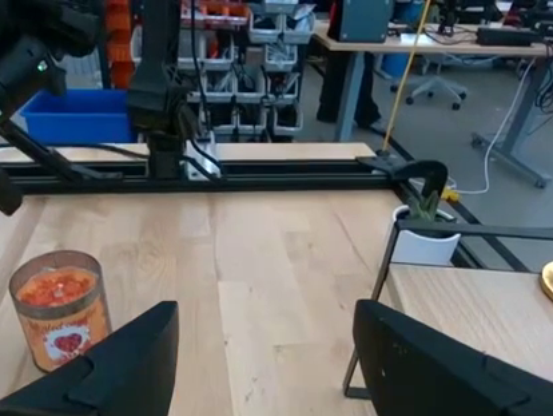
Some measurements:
Prompt: Depth estimate for the cup, please. No need to be exact. Tell me briefly.
Response: The distance between the lens and the cup is 38cm.

Prompt: To get my fingers lined up with the cup, which way and how far do I move sideways? No need to be exact. Answer in a sentence.
Response: The horizontal offset in the image from the tool tip to the cup is 16cm left.

